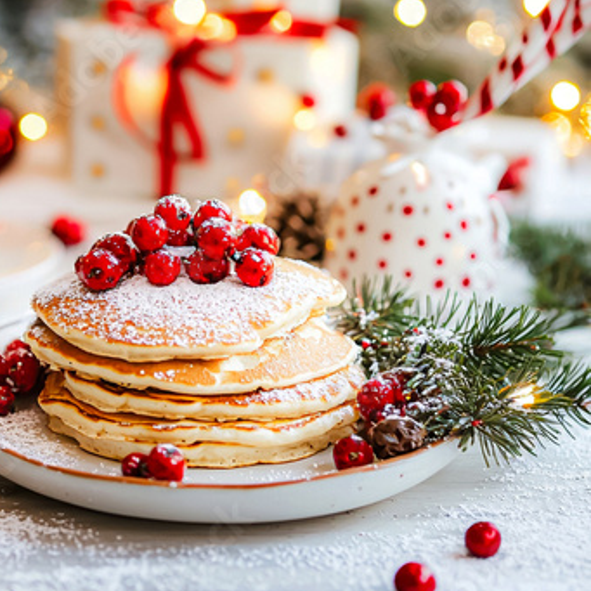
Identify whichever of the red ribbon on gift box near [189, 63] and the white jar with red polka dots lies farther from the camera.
The red ribbon on gift box
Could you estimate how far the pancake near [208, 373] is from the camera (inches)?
Approximately 20.5 inches
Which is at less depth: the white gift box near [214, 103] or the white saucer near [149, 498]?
The white saucer
